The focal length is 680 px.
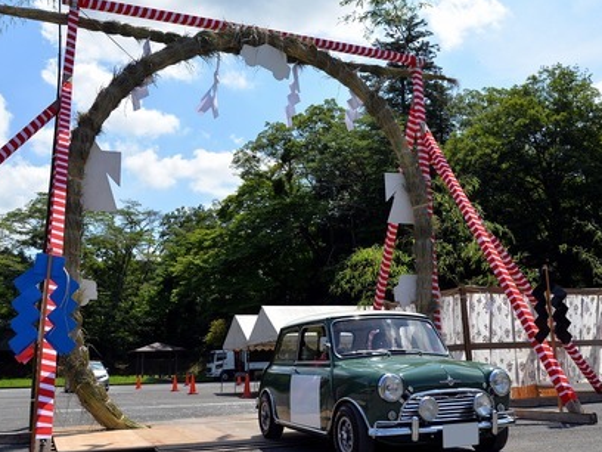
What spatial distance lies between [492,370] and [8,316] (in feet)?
160

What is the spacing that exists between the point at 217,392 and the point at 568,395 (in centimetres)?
1803

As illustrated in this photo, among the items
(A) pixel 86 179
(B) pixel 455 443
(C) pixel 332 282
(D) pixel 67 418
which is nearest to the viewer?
(B) pixel 455 443

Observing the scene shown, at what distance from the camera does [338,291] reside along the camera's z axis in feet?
116

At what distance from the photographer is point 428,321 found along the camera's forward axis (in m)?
8.38

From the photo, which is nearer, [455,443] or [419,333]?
[455,443]

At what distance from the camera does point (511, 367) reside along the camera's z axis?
43.5 ft

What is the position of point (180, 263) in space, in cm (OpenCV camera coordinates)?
(-809, 251, 4649)

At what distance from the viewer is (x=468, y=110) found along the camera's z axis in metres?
42.2

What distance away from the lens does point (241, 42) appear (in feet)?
36.4

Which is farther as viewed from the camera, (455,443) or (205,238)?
(205,238)

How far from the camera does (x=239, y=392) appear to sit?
2487 centimetres

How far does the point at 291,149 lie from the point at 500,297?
31.7 m

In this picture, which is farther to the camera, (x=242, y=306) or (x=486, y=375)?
(x=242, y=306)

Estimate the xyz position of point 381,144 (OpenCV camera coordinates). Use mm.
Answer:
(4682, -4772, 39434)

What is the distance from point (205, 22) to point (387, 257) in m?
5.45

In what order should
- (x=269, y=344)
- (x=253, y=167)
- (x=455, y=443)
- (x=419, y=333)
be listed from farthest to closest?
(x=253, y=167) → (x=269, y=344) → (x=419, y=333) → (x=455, y=443)

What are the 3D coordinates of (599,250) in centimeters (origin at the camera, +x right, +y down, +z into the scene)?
(1601, 130, 3624)

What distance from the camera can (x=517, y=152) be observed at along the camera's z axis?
36.8m

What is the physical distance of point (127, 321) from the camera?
1972 inches

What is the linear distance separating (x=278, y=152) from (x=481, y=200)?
14.3m

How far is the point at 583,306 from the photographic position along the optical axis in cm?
1361

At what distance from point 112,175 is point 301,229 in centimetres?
3293
